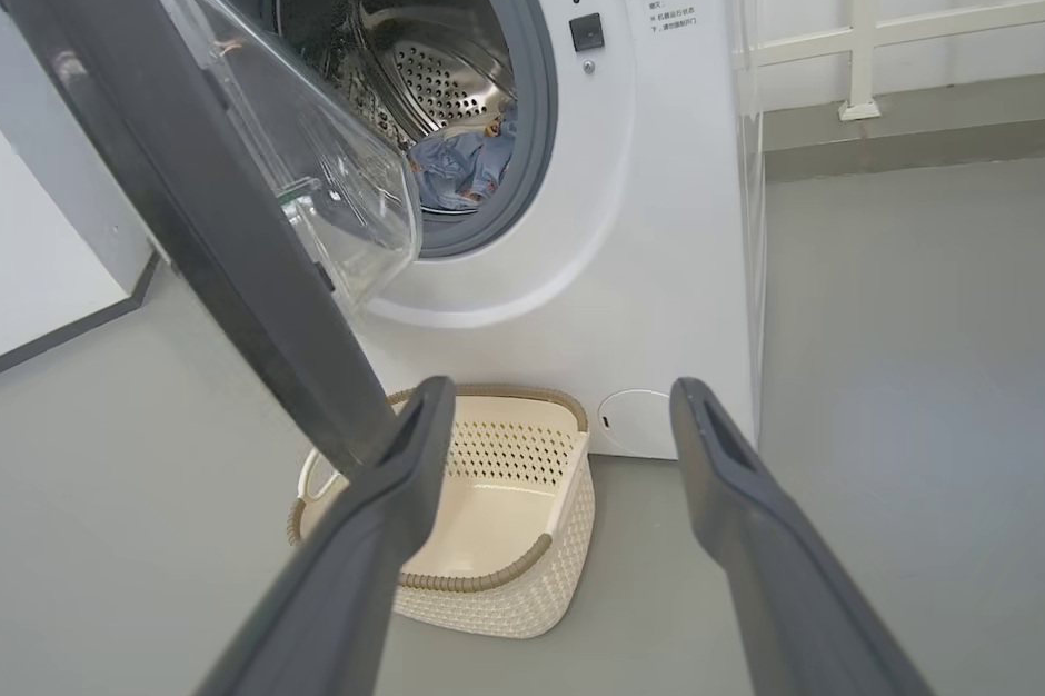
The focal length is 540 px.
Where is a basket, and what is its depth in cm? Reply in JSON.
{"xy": [487, 582], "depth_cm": 38.2}
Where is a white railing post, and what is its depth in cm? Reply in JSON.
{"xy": [858, 109], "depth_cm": 99.5}
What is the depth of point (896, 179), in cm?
98.8
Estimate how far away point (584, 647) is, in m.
0.459
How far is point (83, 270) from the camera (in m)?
1.250
